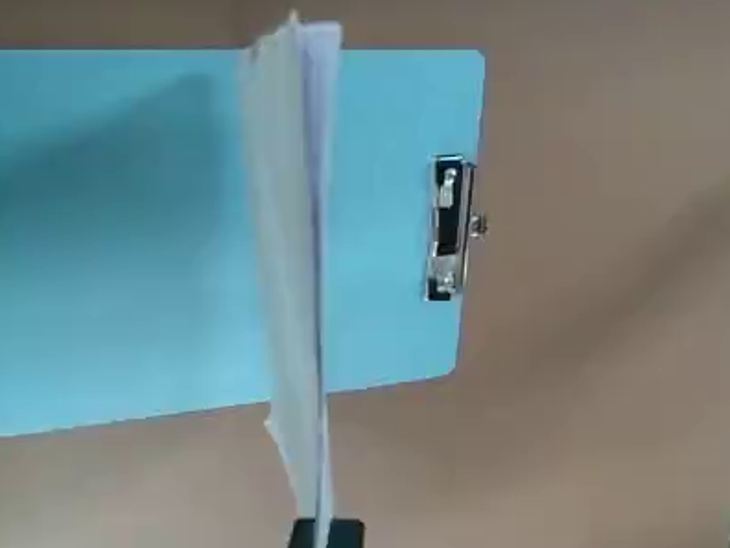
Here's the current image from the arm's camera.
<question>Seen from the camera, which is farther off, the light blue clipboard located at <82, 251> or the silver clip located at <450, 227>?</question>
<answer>The silver clip.</answer>
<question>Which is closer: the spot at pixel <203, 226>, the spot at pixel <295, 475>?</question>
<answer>The spot at pixel <295, 475>.</answer>
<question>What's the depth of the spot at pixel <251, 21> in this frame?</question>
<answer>About 39.0 centimeters.</answer>
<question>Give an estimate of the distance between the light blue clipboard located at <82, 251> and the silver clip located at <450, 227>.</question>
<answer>About 22.5 centimeters.</answer>
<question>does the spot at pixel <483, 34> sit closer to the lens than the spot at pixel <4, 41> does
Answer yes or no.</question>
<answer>No.</answer>
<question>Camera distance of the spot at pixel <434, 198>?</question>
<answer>About 45.9 centimeters.</answer>
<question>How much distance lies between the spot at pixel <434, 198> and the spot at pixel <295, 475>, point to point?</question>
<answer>About 32.2 centimeters.</answer>
